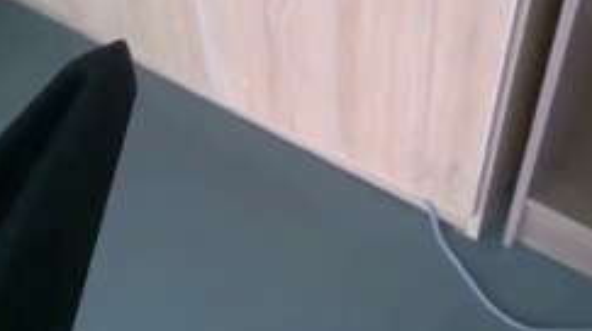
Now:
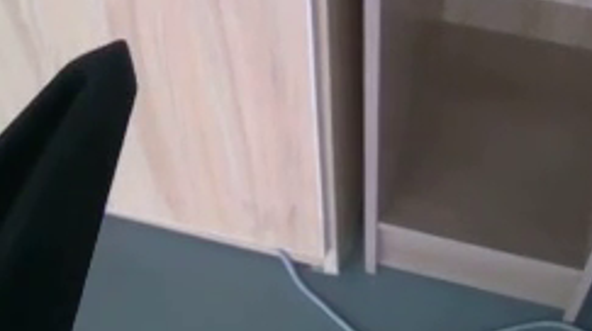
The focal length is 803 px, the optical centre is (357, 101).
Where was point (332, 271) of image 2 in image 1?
[472, 235]
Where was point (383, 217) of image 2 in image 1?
[532, 194]
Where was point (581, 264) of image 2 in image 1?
out of view
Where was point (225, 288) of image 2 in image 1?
[373, 227]
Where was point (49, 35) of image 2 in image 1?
out of view
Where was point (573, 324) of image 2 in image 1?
out of view
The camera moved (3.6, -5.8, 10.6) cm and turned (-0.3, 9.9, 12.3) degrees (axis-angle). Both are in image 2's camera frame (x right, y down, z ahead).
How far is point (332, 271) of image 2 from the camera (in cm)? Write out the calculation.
In image 1: (472, 235)
Lens distortion: small
Corrected for the turn = (472, 235) rotated by (0.3, -9.9, -12.3) degrees = (359, 217)
Disparity in y = 217 - 271 = -54 px
Pixels from centre = 217 - 101 = 116 px
Depth = (focal length * move down - pixels from centre * move ahead) / disparity = (803 * (-5.8) - 116 * 10.6) / (-54) = (-4657.4 - 1229.6) / (-54) = -5887 / (-54) = 109.0 cm
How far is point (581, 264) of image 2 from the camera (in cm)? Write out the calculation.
In image 1: out of view, so can't triangulate
Depth ~ 99.3 cm
